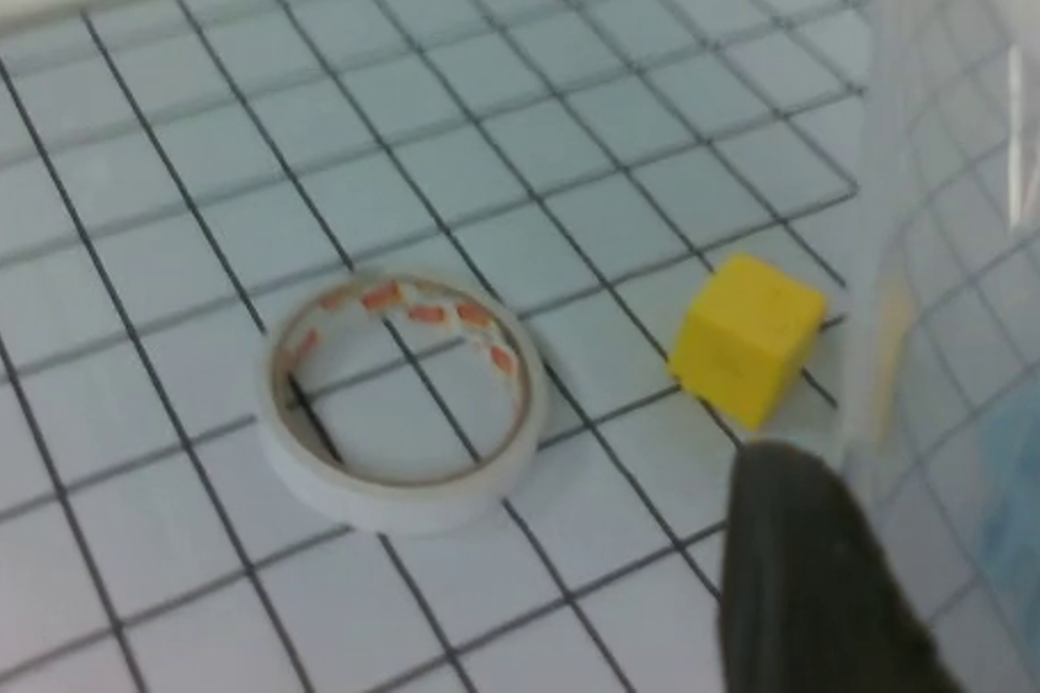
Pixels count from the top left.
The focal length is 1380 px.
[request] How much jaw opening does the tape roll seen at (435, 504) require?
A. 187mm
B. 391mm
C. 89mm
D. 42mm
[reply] C
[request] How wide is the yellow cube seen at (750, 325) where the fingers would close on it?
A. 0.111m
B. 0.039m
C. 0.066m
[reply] B
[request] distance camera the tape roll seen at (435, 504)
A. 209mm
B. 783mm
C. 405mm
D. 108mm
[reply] C
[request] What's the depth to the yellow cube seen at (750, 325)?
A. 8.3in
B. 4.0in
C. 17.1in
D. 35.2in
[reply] C
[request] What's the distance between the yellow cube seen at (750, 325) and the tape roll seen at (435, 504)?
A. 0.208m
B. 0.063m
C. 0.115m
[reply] C
